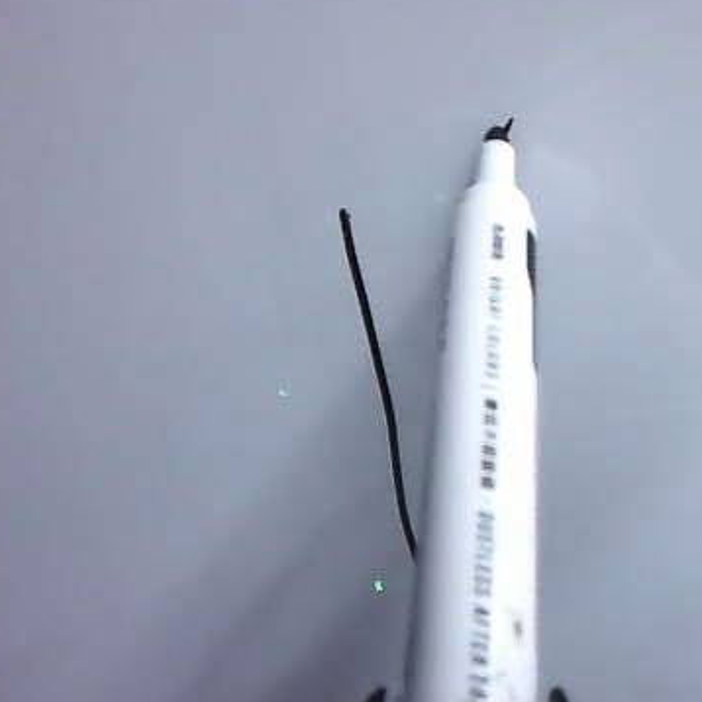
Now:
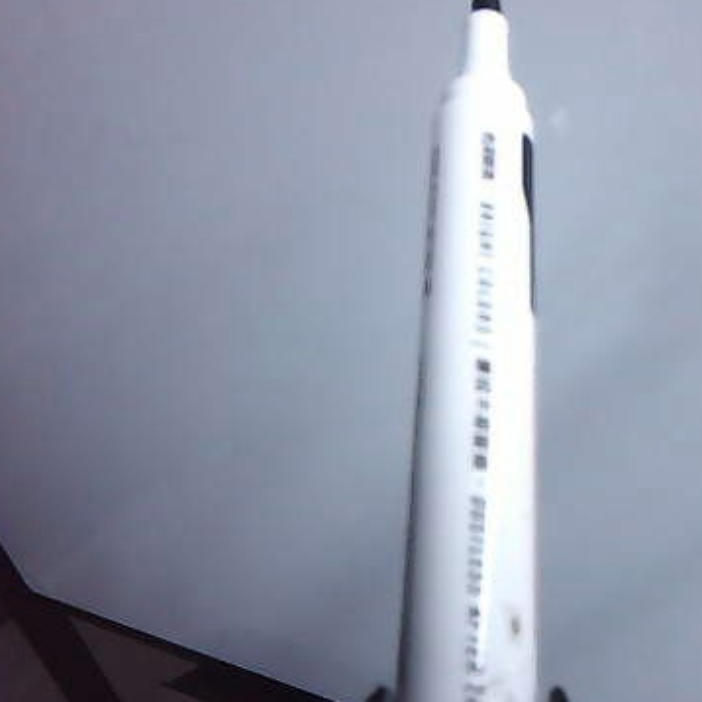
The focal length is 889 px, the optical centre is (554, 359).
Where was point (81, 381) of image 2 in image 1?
out of view
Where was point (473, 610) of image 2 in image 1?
moved
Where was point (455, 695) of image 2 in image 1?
moved
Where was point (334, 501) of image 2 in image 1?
out of view
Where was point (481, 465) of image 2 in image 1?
moved
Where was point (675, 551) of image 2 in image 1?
out of view
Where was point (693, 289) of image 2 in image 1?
out of view
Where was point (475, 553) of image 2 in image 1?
moved
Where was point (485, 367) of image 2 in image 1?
moved
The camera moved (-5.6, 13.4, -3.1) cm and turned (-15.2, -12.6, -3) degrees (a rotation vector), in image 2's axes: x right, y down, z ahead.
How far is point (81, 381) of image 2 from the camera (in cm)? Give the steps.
Match in image 1: out of view, so can't triangulate
Depth by eye ≈ 66.3 cm
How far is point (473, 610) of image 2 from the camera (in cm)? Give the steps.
Match in image 1: it moved, so can't triangulate
Depth by eye ≈ 8.8 cm
